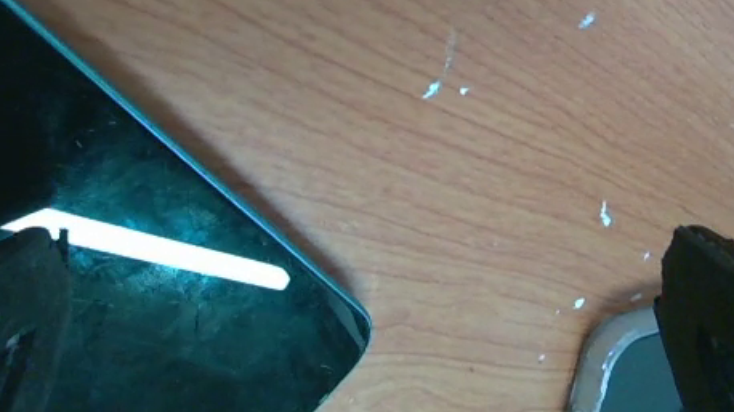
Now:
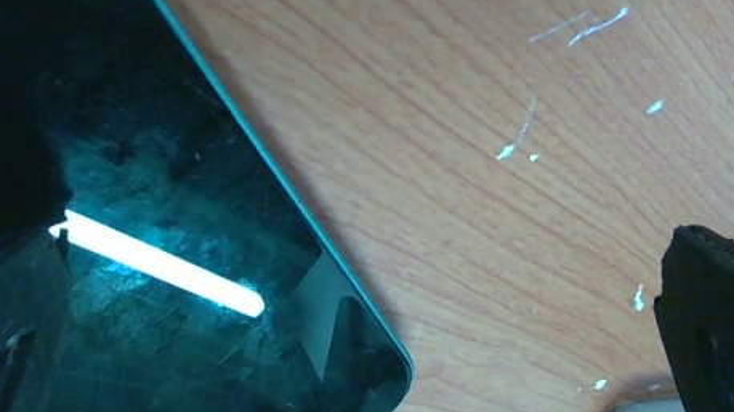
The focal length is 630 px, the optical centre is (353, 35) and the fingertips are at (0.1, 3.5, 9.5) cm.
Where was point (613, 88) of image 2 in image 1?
[537, 8]
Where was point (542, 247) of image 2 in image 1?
[491, 179]
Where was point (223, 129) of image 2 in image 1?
[100, 111]
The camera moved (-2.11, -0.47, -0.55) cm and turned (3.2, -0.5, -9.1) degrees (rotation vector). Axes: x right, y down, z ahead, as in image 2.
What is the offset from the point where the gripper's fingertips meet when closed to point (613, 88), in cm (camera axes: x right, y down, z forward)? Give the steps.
Match in image 1: (537, 8)
Lens distortion: small
Without the rotation = (537, 8) rotated by (-3.2, 0.5, 9.1) degrees = (542, 73)
Shift in x = 542 - 613 = -71 px
Pixels from centre = 542 - 353 = 189 px
Depth = (focal length * move right - pixels from centre * move ahead) / shift = (630 * (-2.11) - 189 * (-0.55)) / (-71) = (-1329.3 - (-103.95)) / (-71) = -1225.35 / (-71) = 17.3 cm
Right of the camera = (x - centre x) * depth / focal length = (613 - 353) * 17.3 / 630 = 7.1 cm
Down from the camera = (y - centre y) * depth / focal length = (88 - 35) * 17.3 / 630 = 1.5 cm
From the fingertips = (right, down, depth) - fingertips = (7.1, 1.5, 17.3) - (0.1, 3.5, 9.5) = (7.0, -2.0, 7.8) cm
Between the fingers? no
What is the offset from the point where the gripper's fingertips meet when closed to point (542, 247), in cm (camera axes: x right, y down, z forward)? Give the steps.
Match in image 1: (491, 179)
Lens distortion: small
Without the rotation = (491, 179) rotated by (-3.2, 0.5, 9.1) degrees = (471, 238)
Shift in x = 471 - 542 = -71 px
Pixels from centre = 471 - 353 = 118 px
Depth = (focal length * move right - pixels from centre * move ahead) / shift = (630 * (-2.11) - 118 * (-0.55)) / (-71) = (-1329.3 - (-64.9)) / (-71) = -1264.4 / (-71) = 17.8 cm
Right of the camera = (x - centre x) * depth / focal length = (542 - 353) * 17.8 / 630 = 5.3 cm
Down from the camera = (y - centre y) * depth / focal length = (247 - 35) * 17.8 / 630 = 6.0 cm
From the fingertips = (right, down, depth) - fingertips = (5.3, 6.0, 17.8) - (0.1, 3.5, 9.5) = (5.2, 2.5, 8.3) cm
Between the fingers? no
